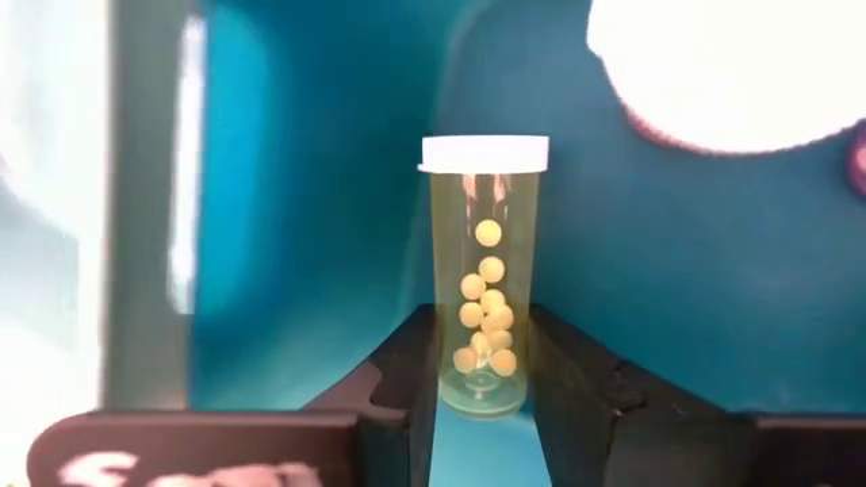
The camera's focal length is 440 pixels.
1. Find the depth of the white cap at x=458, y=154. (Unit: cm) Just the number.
7.9
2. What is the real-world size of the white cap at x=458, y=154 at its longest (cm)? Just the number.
2.3
